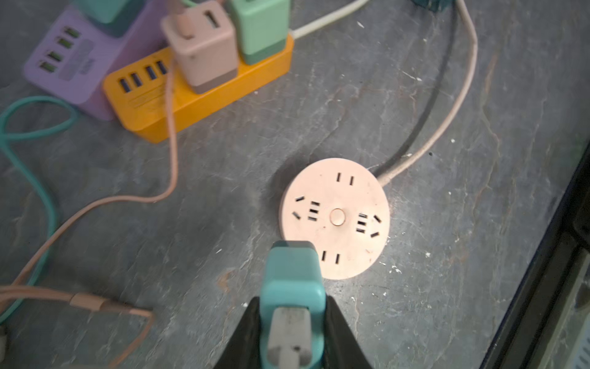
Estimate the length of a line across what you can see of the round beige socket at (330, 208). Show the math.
True size ≈ 9.9 cm
Edges: (297, 176), (378, 255)
Size in the image = √((378 − 297)² + (255 − 176)²) = 113 px
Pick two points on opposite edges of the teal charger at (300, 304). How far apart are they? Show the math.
True size ≈ 2.5 cm
Edges: (260, 304), (325, 304)
Size in the image = 325 − 260 = 65 px
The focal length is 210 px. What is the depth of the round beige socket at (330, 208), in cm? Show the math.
Depth = focal length × true size ÷ size in the image = 210 × 9.9 ÷ 113 = 18.4 cm
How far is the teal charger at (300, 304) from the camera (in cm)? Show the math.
Depth = focal length × true size ÷ size in the image = 210 × 2.5 ÷ 65 = 8.1 cm
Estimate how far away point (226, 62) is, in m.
0.152
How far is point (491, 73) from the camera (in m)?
0.257
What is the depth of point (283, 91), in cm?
21.5
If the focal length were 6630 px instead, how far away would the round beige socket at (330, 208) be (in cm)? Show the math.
Depth = focal length × true size ÷ size in the image = 6630 × 9.9 ÷ 113 = 580.9 cm
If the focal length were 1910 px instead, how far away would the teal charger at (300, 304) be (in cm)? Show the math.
Depth = focal length × true size ÷ size in the image = 1910 × 2.5 ÷ 65 = 73.5 cm
